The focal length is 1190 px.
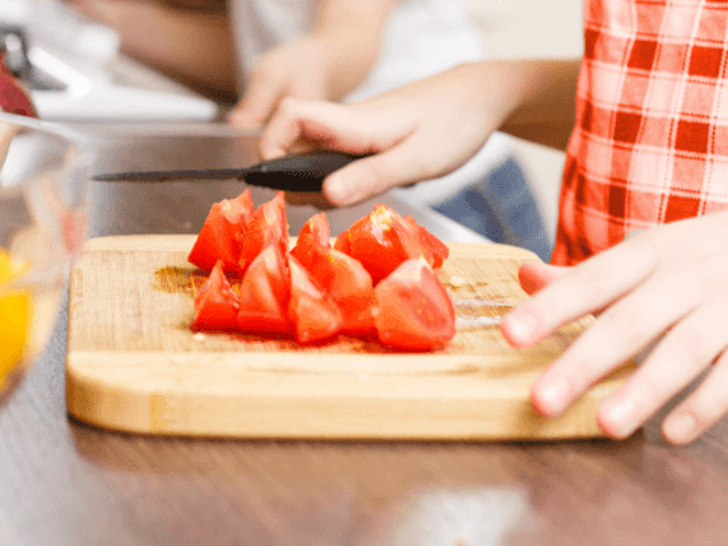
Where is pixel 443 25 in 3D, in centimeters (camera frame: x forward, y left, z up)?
(204, -14, 42)

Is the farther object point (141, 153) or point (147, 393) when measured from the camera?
point (141, 153)

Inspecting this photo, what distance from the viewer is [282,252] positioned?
68 centimetres

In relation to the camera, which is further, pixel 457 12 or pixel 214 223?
pixel 457 12

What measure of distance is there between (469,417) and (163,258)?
12.8 inches

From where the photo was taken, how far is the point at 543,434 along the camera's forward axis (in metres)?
0.58

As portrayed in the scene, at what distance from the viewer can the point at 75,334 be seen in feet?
2.05

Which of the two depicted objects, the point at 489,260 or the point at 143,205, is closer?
the point at 489,260

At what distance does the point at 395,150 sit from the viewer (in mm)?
1128

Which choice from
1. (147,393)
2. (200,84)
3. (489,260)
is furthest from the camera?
(200,84)

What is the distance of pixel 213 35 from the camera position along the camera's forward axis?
249cm

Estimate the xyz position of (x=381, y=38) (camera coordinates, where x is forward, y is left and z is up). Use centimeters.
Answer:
(193, -3, 38)

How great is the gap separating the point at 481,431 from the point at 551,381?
0.04 metres

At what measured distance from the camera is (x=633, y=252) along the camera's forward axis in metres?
0.61

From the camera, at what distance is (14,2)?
7.69 feet

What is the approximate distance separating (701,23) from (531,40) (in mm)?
2168

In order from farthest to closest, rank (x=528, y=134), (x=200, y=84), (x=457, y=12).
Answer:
(x=200, y=84), (x=457, y=12), (x=528, y=134)

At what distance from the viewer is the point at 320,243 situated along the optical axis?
701 mm

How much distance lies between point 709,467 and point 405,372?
151 millimetres

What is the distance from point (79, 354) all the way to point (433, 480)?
0.19 m

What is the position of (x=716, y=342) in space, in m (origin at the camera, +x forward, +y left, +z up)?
(0.60, -0.18, -0.03)

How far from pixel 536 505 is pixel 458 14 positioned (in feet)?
5.53

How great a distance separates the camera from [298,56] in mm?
1692
